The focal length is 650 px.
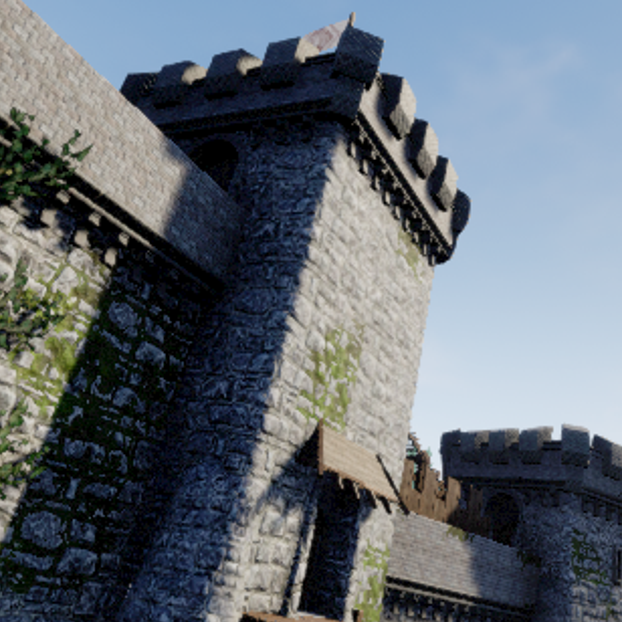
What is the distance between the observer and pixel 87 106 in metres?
14.9

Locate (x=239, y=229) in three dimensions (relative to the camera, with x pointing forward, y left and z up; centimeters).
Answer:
(1999, 219, 265)

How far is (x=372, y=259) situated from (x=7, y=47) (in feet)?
42.9

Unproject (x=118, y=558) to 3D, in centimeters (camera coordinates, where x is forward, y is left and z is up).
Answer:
(1728, 473, -596)

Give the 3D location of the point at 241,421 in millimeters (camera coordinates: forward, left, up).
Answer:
(17363, 1760, -2703)

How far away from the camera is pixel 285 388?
18.0 meters

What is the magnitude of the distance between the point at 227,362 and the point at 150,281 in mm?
3060

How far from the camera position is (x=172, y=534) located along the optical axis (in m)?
16.6

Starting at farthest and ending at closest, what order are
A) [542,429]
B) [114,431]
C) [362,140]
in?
[542,429]
[362,140]
[114,431]

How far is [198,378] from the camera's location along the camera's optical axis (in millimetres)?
18615

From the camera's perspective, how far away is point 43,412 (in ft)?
49.7

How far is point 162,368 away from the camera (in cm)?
1822

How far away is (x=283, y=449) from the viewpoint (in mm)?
18018

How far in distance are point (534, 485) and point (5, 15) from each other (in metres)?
35.0

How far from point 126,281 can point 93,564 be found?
676 centimetres

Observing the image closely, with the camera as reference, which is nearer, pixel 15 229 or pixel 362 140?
pixel 15 229

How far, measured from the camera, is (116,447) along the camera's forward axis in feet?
55.8

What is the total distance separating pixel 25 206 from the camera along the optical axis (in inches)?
565

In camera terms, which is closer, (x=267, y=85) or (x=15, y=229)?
(x=15, y=229)

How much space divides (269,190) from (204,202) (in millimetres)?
2570

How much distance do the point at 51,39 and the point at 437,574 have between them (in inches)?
1025

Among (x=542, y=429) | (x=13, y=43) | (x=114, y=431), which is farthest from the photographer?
(x=542, y=429)

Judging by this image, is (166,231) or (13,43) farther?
(166,231)
